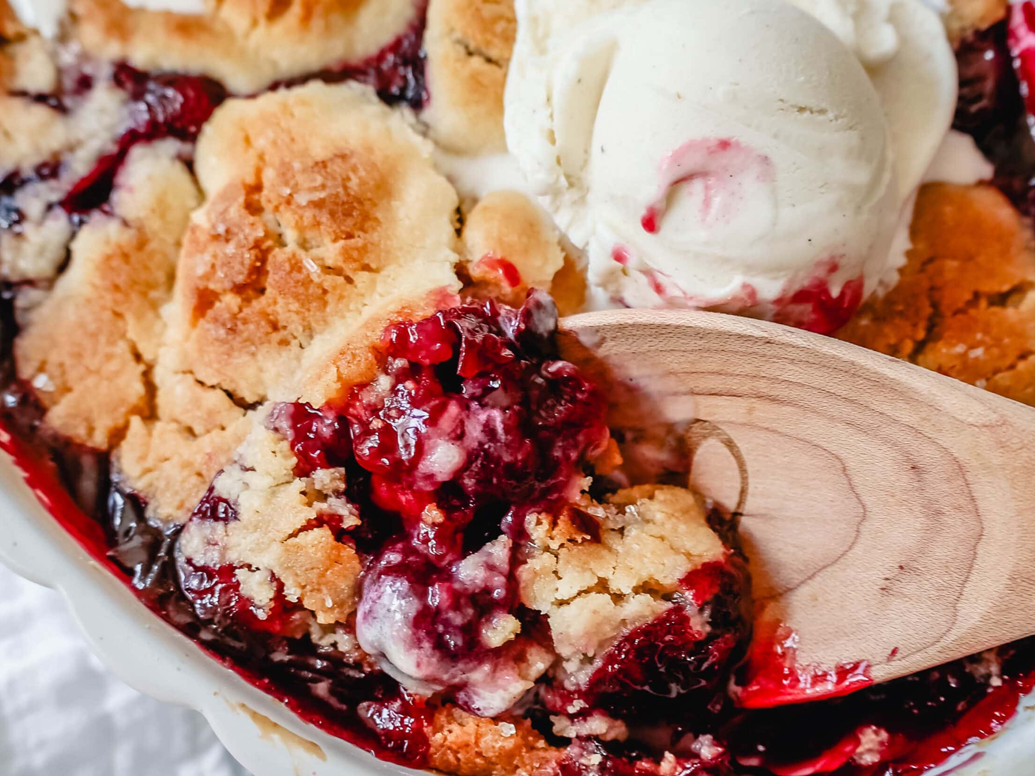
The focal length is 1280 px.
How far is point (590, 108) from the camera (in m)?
0.20
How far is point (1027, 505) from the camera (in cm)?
17.9
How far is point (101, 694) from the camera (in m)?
0.22
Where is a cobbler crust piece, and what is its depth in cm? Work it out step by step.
Pixel: (286, 271)
Opposite edges: (153, 505), (388, 108)
Size in pixels = sqrt((388 - 153)^2 + (505 - 108)^2) = 461 px
Physical size: about 7.2 cm
Distance from the camera = focal length * physical size / size in pixels = 1280 * 7.2 / 461 = 20.0 cm
